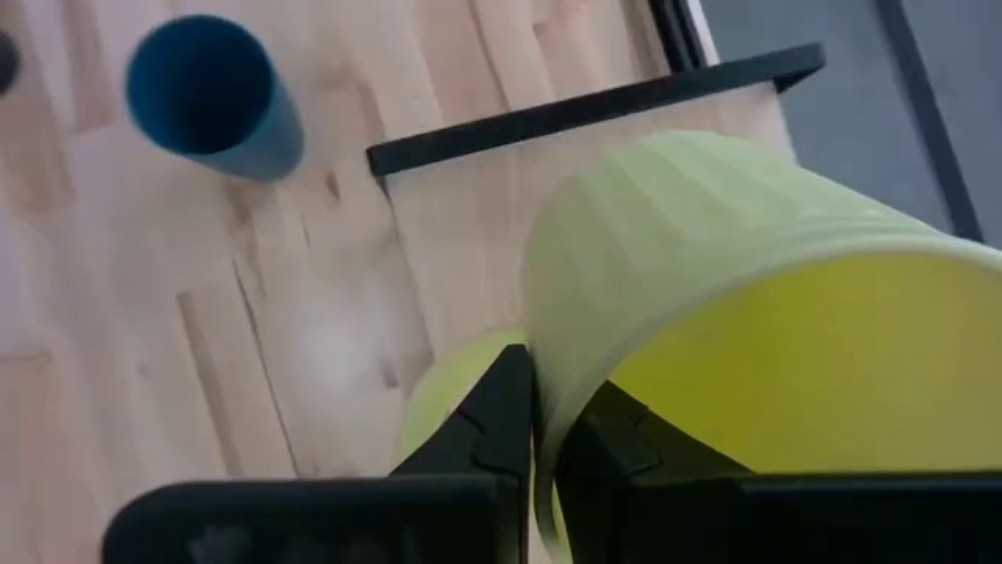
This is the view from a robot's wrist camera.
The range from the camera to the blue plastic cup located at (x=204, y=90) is 0.323 m.
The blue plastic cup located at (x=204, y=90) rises 0.105 m from the work surface.
